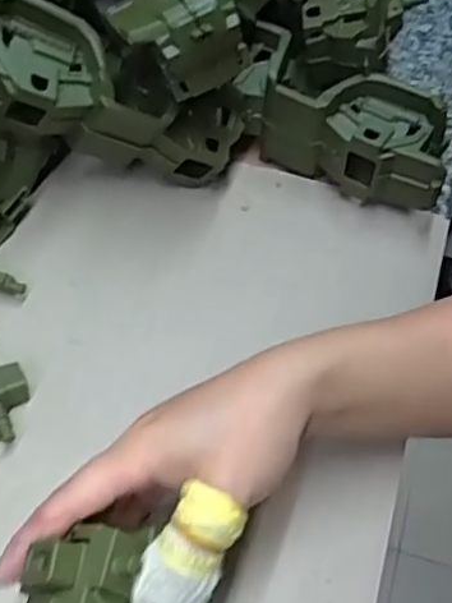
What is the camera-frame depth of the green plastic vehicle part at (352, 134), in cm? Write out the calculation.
Edge pixels: (258, 141), (444, 141)
True size across the view ≈ 12.7 cm
Apparent size = 444 - 258 = 186 px
Focal length ≈ 720 px
Depth = focal length * true size / apparent size = 720 * 12.7 / 186 = 49.2 cm
